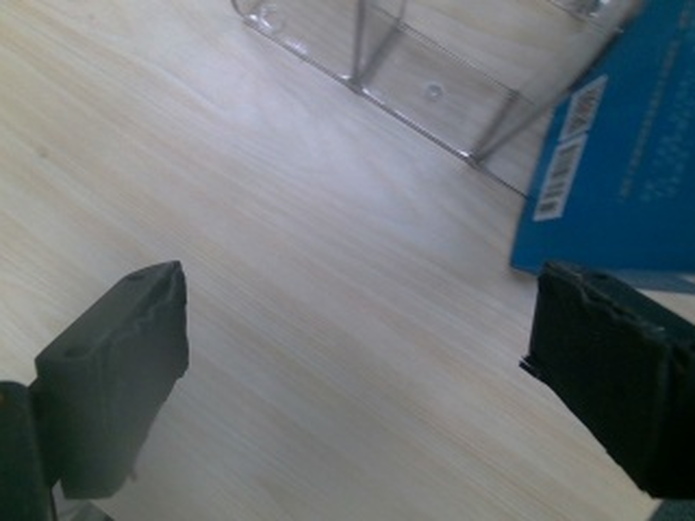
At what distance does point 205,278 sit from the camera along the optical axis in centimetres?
26.5

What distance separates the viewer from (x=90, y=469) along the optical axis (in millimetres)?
64

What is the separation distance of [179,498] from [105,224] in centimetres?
16.4

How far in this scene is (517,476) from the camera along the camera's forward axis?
0.866 feet

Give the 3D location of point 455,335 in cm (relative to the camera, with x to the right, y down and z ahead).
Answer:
(5.9, 4.1, 26.5)

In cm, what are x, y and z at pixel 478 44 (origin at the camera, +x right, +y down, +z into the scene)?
(7.3, -12.0, 26.5)

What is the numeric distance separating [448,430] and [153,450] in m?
0.169

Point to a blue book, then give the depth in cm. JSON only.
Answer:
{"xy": [665, 163], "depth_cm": 15.4}

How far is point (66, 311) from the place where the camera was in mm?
265

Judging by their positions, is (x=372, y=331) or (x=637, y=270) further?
(x=372, y=331)

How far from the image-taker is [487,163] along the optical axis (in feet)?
0.871

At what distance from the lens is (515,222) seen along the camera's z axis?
266 millimetres

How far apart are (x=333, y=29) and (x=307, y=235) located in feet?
0.385

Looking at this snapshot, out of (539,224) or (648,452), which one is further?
(539,224)

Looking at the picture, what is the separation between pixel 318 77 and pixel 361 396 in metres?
0.181

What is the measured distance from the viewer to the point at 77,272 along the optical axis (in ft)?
0.869

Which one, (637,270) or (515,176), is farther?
(515,176)

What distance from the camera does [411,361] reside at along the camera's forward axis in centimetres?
26.4
